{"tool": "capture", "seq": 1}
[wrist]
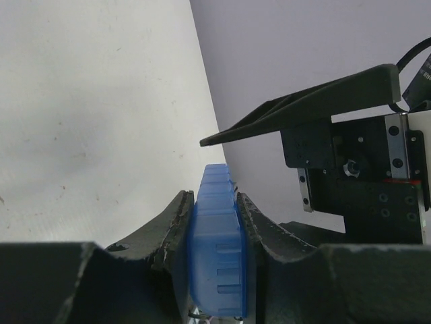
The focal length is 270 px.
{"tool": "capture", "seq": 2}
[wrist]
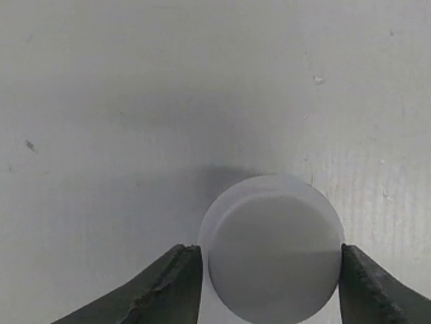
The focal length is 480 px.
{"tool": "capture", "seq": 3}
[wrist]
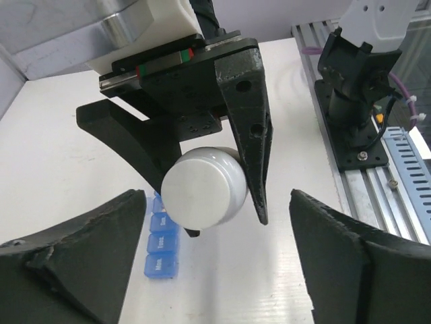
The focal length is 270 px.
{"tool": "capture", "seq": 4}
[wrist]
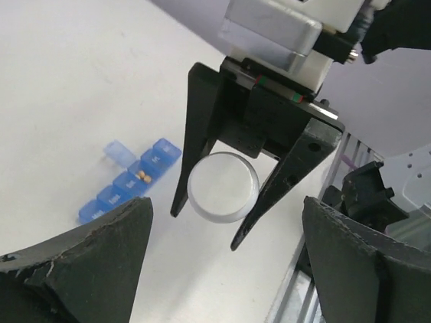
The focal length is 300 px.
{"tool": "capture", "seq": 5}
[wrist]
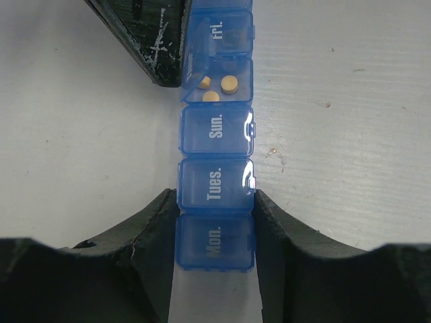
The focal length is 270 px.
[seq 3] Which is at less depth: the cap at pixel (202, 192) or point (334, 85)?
The cap at pixel (202, 192)
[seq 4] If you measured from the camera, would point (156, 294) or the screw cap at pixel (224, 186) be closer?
The screw cap at pixel (224, 186)
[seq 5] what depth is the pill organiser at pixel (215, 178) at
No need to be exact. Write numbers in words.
Thirteen centimetres
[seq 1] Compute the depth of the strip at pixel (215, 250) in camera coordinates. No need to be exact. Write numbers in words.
Ten centimetres
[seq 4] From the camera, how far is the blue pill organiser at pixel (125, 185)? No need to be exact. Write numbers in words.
Thirty-nine centimetres
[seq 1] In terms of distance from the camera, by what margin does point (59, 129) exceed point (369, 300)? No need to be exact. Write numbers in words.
Twenty-three centimetres
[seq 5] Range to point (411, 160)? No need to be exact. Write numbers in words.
Fifteen centimetres
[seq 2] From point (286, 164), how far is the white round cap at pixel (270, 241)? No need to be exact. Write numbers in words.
Nine centimetres
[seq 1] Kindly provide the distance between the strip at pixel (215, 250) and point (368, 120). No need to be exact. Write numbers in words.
Thirteen centimetres
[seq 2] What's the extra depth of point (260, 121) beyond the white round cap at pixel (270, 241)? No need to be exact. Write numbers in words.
Eight centimetres
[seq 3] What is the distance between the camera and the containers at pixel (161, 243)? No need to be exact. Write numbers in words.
Thirty-five centimetres
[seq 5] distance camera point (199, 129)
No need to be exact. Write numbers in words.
Fourteen centimetres
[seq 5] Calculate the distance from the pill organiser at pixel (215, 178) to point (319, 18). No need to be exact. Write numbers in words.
Twelve centimetres
